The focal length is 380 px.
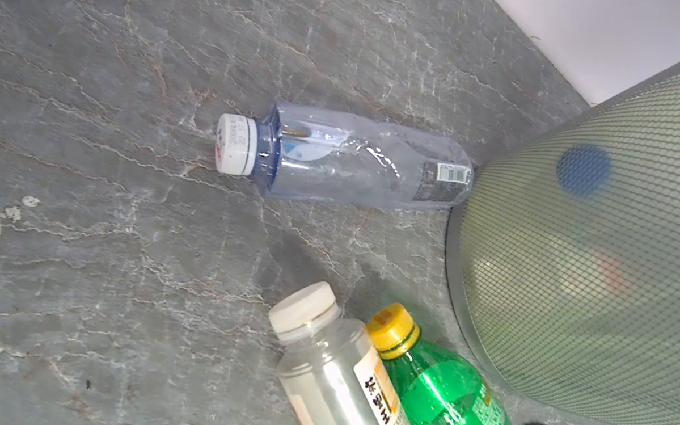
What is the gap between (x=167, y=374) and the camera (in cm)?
20.7

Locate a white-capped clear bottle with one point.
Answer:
(352, 415)

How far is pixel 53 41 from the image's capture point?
215 mm

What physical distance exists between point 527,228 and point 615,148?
0.07 meters

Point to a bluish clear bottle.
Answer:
[347, 163]

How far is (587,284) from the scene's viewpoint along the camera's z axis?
9.25 inches

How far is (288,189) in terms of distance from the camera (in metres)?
0.23

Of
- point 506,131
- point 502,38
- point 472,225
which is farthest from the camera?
point 502,38

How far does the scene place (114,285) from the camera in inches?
8.03

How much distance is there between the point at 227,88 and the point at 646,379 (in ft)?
0.98

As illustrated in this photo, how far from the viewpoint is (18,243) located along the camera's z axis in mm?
187

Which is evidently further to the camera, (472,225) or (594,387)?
(472,225)

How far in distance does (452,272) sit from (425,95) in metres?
0.15

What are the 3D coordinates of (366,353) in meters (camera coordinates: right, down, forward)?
(0.015, 0.073, 0.210)

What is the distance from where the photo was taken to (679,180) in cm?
20.2

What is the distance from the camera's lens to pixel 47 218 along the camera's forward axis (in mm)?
196

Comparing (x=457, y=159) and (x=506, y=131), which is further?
(x=506, y=131)

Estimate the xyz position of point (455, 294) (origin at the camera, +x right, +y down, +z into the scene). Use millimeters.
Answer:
(94, 63, 317)

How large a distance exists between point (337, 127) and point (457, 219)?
0.15 meters
